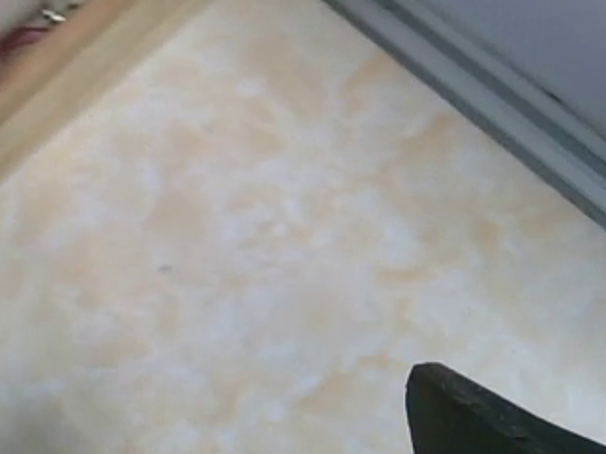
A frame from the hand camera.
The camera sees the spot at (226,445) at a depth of 345 mm.
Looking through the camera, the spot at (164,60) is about 437 mm away.
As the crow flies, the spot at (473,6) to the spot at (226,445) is 281 mm.
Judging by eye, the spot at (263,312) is 370 mm from the camera.
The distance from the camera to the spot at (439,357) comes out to 354 mm.
